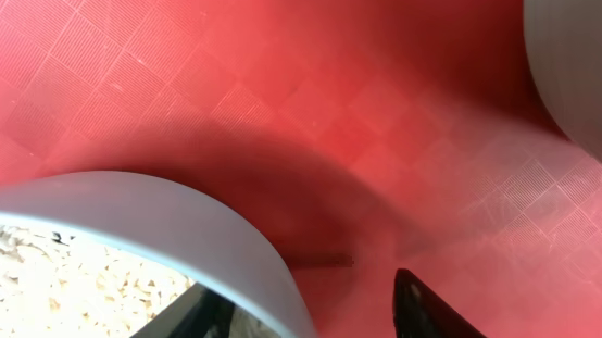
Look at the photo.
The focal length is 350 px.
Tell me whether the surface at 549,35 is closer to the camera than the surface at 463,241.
yes

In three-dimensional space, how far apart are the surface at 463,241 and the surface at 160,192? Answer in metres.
approx. 0.086 meters

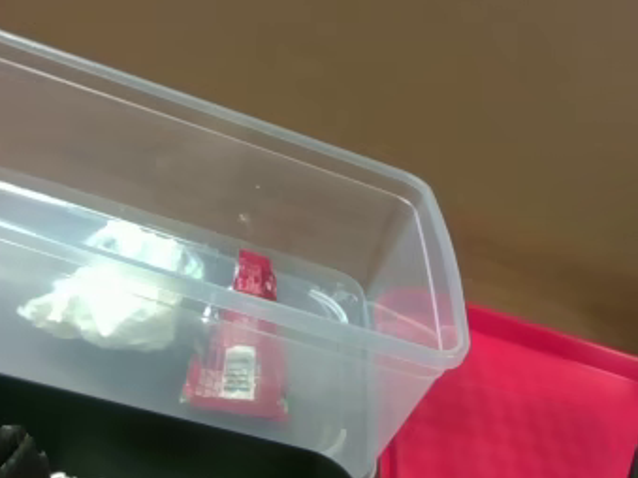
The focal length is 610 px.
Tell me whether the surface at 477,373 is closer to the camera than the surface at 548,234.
yes

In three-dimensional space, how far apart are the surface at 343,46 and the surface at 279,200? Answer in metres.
approx. 0.220 meters

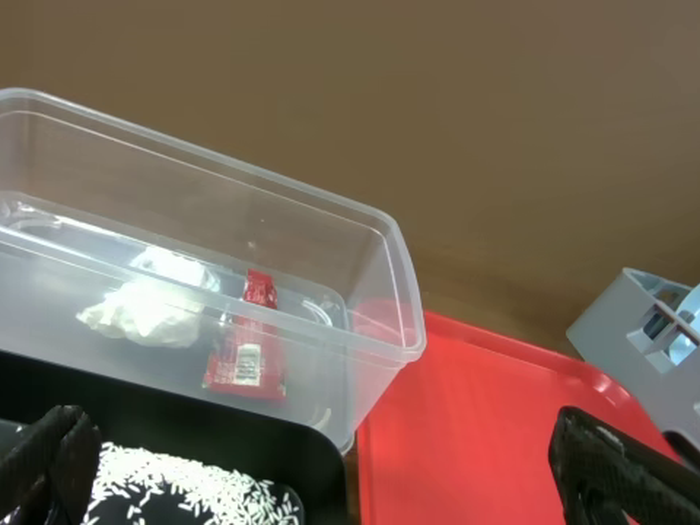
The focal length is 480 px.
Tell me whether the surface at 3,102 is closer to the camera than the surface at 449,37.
yes

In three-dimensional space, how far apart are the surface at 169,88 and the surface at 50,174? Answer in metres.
approx. 0.206 meters

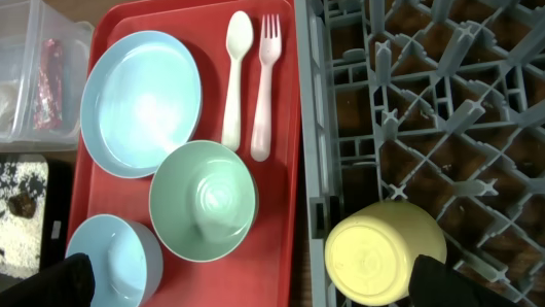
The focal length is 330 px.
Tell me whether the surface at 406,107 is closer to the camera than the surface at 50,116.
yes

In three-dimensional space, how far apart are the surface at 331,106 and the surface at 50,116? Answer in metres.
approx. 0.342 meters

